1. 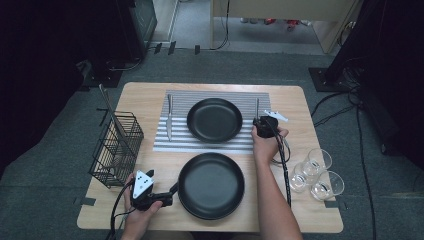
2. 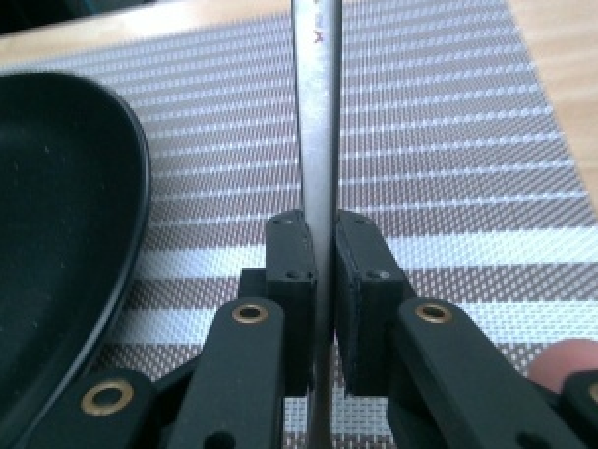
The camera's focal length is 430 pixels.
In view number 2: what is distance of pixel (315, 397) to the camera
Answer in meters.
0.087 meters.
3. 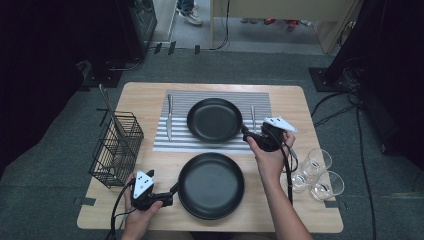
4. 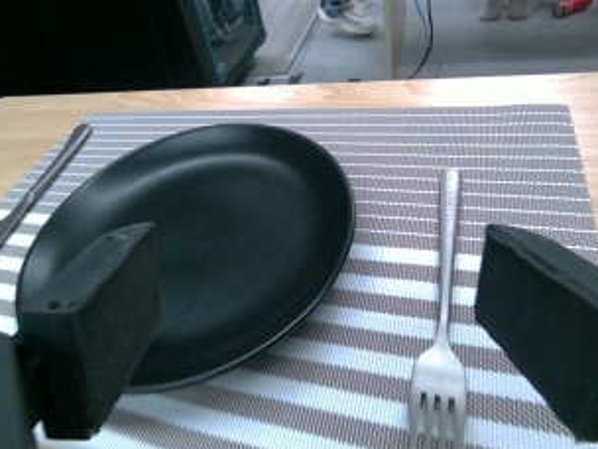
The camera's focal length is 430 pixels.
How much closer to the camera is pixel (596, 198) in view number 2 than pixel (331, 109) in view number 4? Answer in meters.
0.244 meters.
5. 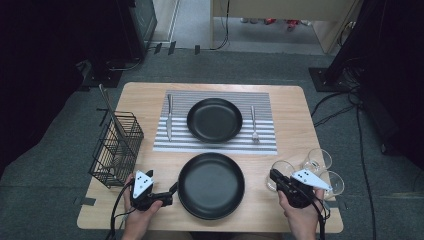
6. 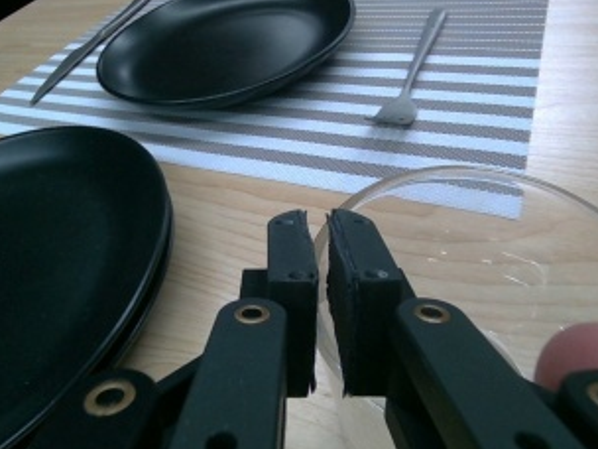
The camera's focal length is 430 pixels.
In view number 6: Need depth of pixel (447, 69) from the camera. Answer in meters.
0.299 meters.
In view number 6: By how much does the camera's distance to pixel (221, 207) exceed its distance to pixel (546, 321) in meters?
0.073 meters.
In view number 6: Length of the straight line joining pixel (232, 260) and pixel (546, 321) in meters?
0.140 meters.
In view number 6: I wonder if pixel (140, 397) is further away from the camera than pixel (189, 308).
No.
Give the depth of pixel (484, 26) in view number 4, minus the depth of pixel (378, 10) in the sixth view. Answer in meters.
1.443 meters.
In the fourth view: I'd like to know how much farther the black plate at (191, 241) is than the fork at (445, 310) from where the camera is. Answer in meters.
0.059 meters.
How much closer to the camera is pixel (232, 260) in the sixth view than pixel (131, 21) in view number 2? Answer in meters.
0.049 meters.
